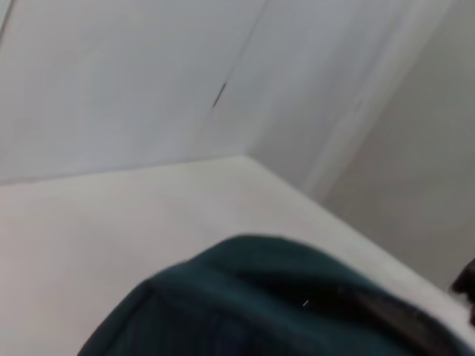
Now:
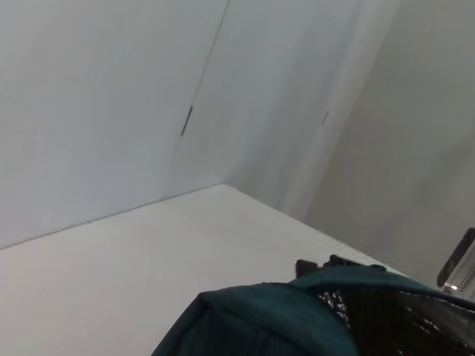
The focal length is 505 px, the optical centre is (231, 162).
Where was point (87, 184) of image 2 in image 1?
[125, 136]
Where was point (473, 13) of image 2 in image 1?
out of view
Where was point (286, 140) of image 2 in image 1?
[314, 123]
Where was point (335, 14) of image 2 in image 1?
[380, 9]
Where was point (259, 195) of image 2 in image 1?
[280, 170]
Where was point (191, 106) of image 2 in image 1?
[226, 81]
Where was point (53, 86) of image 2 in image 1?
[108, 50]
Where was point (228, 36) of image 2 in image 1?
[269, 21]
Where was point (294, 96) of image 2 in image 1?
[327, 82]
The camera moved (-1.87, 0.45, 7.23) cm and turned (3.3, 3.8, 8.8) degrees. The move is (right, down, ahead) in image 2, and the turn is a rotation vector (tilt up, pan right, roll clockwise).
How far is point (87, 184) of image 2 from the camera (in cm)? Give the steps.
Match in image 1: (125, 136)
Lens distortion: small
With the camera's turn undone = (125, 136) rotated by (-3.3, -3.8, -8.8) degrees = (89, 184)
Shift in x = 89 − 87 = 2 px, too small to triangulate
Estimated depth ≈ 55.2 cm
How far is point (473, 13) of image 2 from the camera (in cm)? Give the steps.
Match in image 1: out of view, so can't triangulate
Estimated depth ≈ 155.6 cm
